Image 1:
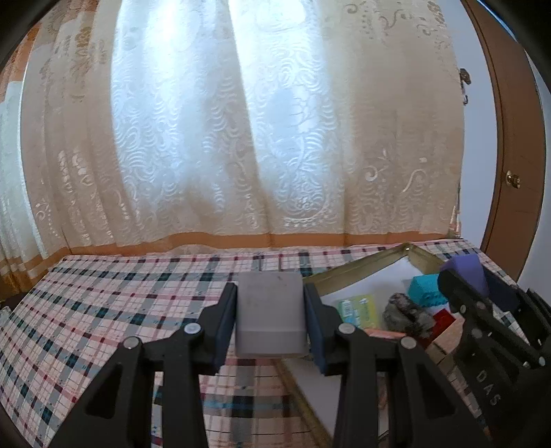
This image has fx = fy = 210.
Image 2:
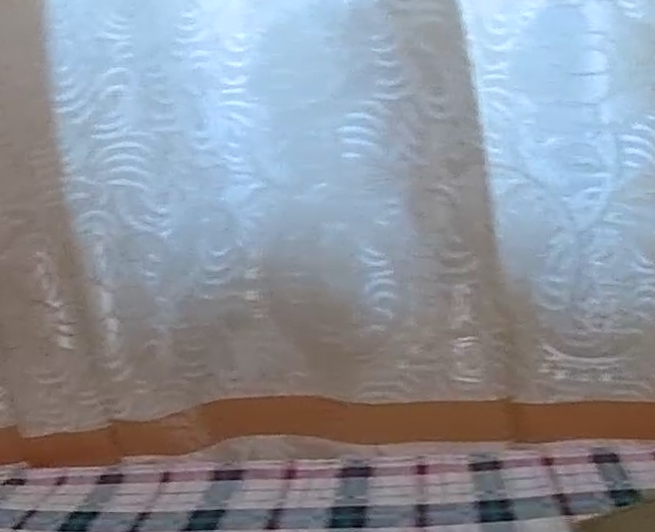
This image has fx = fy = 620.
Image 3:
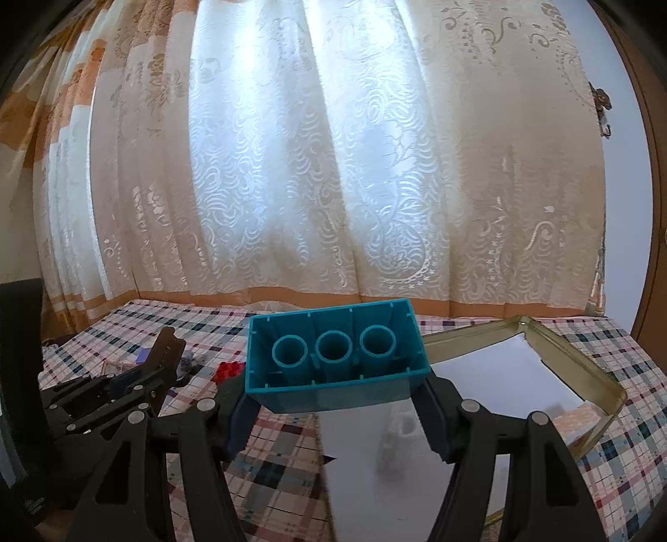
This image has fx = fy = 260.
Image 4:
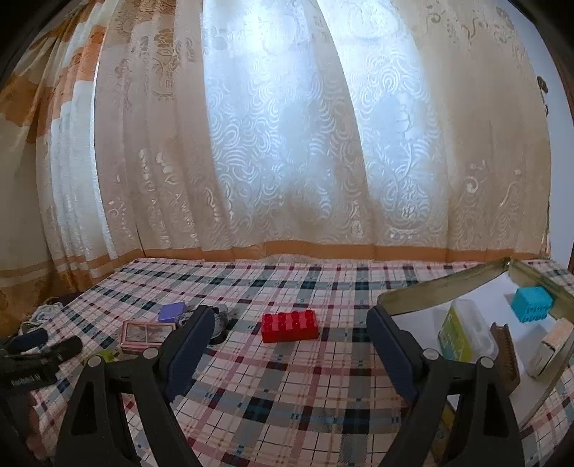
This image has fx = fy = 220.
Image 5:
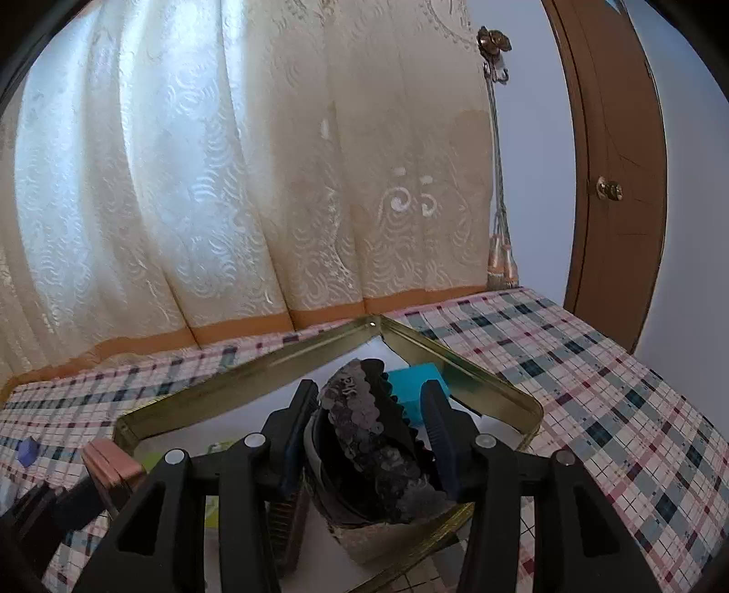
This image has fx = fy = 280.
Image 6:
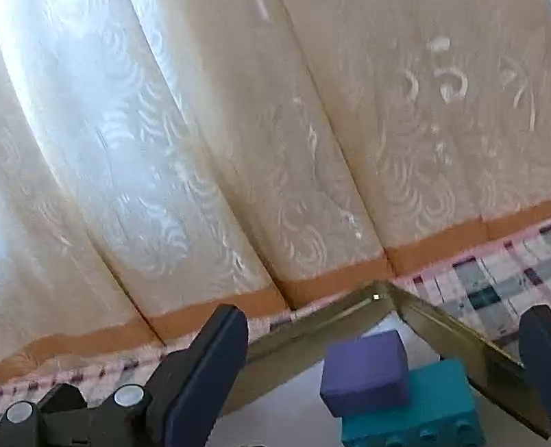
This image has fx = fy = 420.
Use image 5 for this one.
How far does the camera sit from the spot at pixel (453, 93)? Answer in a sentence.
Relative to the camera, the spot at pixel (453, 93) sits at a depth of 9.7 in.
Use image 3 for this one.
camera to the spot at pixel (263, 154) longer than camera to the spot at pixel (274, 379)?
Yes
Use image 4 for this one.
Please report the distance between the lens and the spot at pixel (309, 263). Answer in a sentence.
The spot at pixel (309, 263) sits 15.8 in from the camera.
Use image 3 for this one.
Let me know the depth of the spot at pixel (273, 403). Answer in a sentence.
Relative to the camera, the spot at pixel (273, 403) sits at a depth of 3.5 in.
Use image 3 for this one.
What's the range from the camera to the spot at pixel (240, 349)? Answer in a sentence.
From the look of it, the spot at pixel (240, 349) is 13.1 in from the camera.
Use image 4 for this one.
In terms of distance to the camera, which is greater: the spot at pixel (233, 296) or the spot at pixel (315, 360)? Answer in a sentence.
Comparing the spot at pixel (315, 360) and the spot at pixel (233, 296), the more distant object is the spot at pixel (233, 296).
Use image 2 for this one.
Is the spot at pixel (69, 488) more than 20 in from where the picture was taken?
No
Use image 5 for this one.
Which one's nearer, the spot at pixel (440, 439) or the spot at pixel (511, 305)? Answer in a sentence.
Out of the spot at pixel (440, 439) and the spot at pixel (511, 305), closest to the camera is the spot at pixel (440, 439).
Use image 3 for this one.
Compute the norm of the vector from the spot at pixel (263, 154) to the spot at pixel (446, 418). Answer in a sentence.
The spot at pixel (446, 418) lies at a distance from the spot at pixel (263, 154) of about 16.9 in.
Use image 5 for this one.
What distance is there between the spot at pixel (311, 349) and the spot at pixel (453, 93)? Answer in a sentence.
distance from the spot at pixel (311, 349) to the spot at pixel (453, 93) is roughly 13.2 in
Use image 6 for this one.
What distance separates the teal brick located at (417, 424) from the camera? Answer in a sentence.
The range from the camera to the teal brick located at (417, 424) is 6.2 in.
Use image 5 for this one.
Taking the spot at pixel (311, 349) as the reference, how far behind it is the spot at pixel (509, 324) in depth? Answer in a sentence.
With the spot at pixel (311, 349) set to zero depth, the spot at pixel (509, 324) sits at 2.8 in.
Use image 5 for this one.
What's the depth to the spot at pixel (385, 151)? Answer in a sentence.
Measured from the camera, the spot at pixel (385, 151) is 10.7 in away.
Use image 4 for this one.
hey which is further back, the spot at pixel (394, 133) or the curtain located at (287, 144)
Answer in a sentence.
Between the curtain located at (287, 144) and the spot at pixel (394, 133), the one that lies farther from the camera is the curtain located at (287, 144).
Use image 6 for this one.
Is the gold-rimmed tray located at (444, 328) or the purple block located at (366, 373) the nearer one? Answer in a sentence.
Between the gold-rimmed tray located at (444, 328) and the purple block located at (366, 373), the one more in the foreground is the purple block.
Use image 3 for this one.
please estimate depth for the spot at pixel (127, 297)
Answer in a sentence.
From the lens, the spot at pixel (127, 297) is about 20.9 in away.
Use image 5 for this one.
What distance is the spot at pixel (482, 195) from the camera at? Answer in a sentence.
The estimated depth of the spot at pixel (482, 195) from the camera is 12.9 in.
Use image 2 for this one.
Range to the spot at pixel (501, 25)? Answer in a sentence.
The spot at pixel (501, 25) sits 11.4 in from the camera.
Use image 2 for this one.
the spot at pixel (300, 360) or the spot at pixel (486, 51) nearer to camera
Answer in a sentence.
Looking at the spot at pixel (300, 360) and the spot at pixel (486, 51), what sits nearer the lens is the spot at pixel (486, 51).
